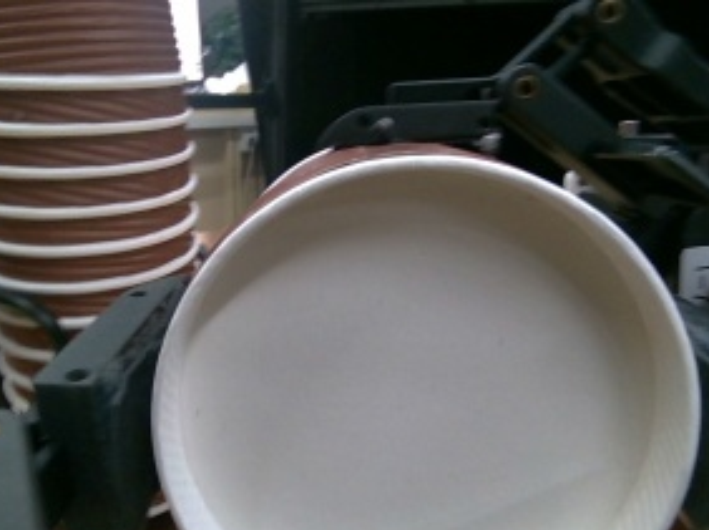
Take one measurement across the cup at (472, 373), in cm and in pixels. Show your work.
Physical span ≈ 7.5 cm
Endpoints: (157, 373), (695, 373)
Span in the image = 695 - 157 = 538 px
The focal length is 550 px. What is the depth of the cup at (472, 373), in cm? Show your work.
Distance = focal length · physical span / span in the image = 550 · 7.5 / 538 = 7.7 cm
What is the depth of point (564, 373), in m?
0.081
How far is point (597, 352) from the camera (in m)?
0.080
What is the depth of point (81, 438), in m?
0.072
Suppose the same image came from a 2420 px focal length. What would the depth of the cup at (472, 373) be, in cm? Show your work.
Distance = focal length · physical span / span in the image = 2420 · 7.5 / 538 = 33.7 cm
